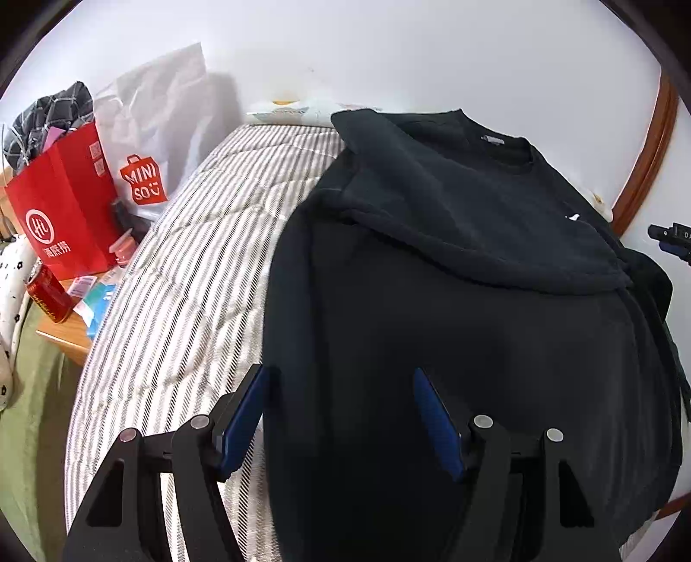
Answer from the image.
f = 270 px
**Order point (x=331, y=225) and point (x=524, y=171) by distance to the camera: which is closest?
[A] point (x=331, y=225)
[B] point (x=524, y=171)**
A

**Order the black sweatshirt seen at (x=453, y=303) and point (x=161, y=152) by distance to the camera: which is closest?
[A] the black sweatshirt seen at (x=453, y=303)
[B] point (x=161, y=152)**
A

**Order point (x=210, y=172) and point (x=196, y=324) by distance to the camera: which is closest?
[A] point (x=196, y=324)
[B] point (x=210, y=172)**
A

**Order the striped mattress seen at (x=181, y=277) and point (x=263, y=461) by distance to the camera: which is closest?
[A] the striped mattress seen at (x=181, y=277)
[B] point (x=263, y=461)**
B

